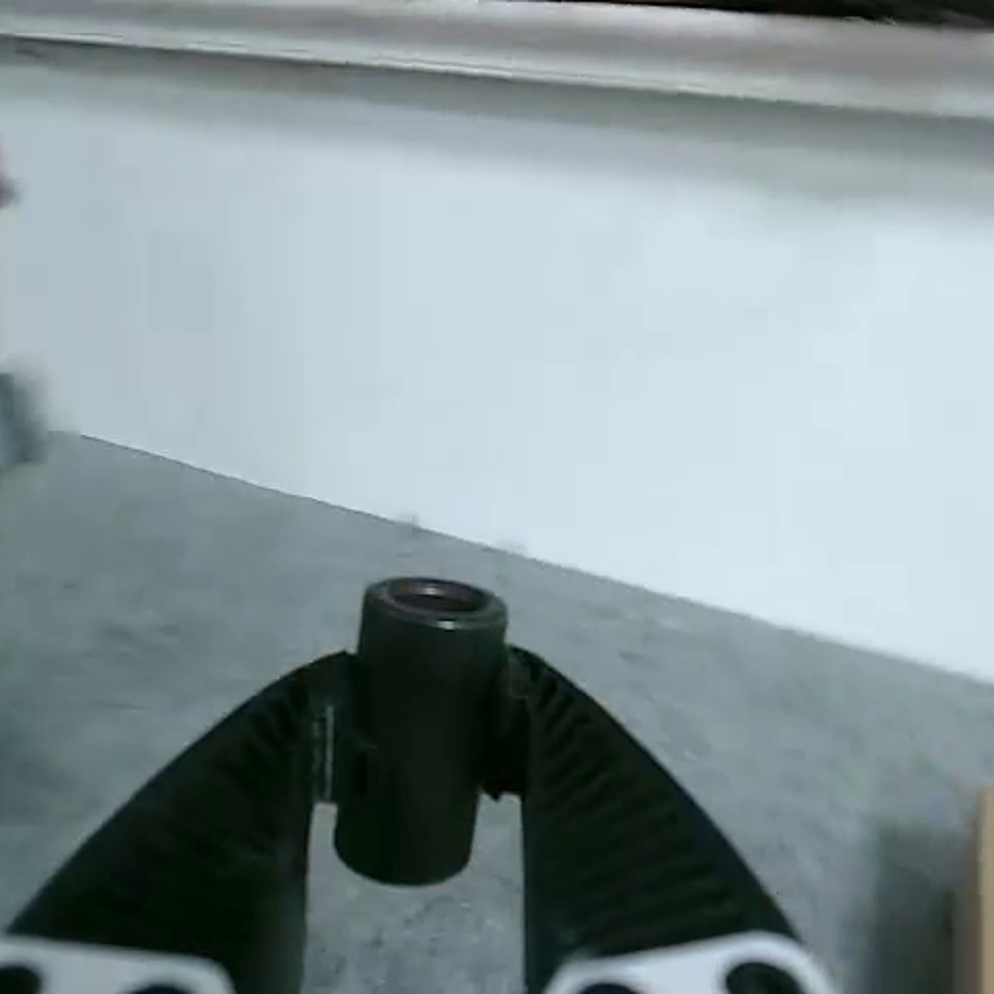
Measure longest side of the black sleeve.
Answer: Around 0.038 meters
Determine whether the black sleeve is wider than 0.031 meters. True or false?
Answer: False
